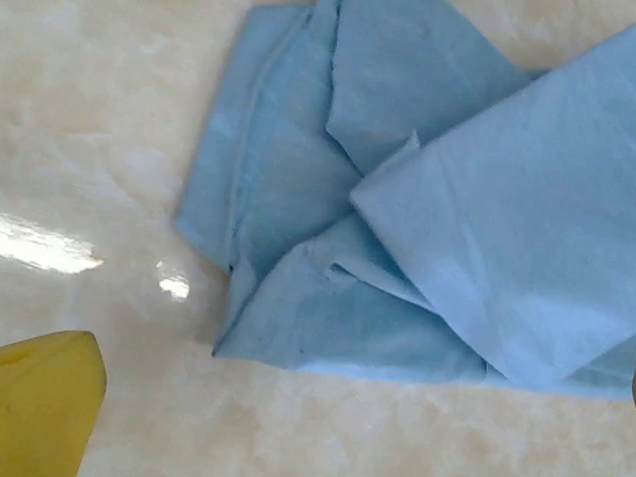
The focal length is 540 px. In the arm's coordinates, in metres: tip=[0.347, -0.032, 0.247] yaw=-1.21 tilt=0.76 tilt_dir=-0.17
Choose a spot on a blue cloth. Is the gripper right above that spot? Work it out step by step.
Blue cloth: pixel (426, 209)
Where the gripper would land: (189, 295)
Offset right in the image: about 0.105 m
Offset up in the image: about 0.045 m
Image right, in the arm's axes = (cos(yaw), sin(yaw)) = (cos(-1.21), sin(-1.21)) = (0.353, -0.936)
Image up, in the arm's axes = (-sin(yaw), cos(yaw)) = (0.936, 0.353)
Move = offset right * image right + offset up * image up = 0.105 * (0.353, -0.936) + 0.045 * (0.936, 0.353) = (0.079, -0.082) m
Target = tip + move = (0.347, -0.032) + (0.079, -0.082) = (0.426, -0.114) m
Length of the move = sqrt(0.079^2 + (-0.082)^2) = 0.114 m
Lined up (within 0.02 m)? 0.114 >= 0.02, so no
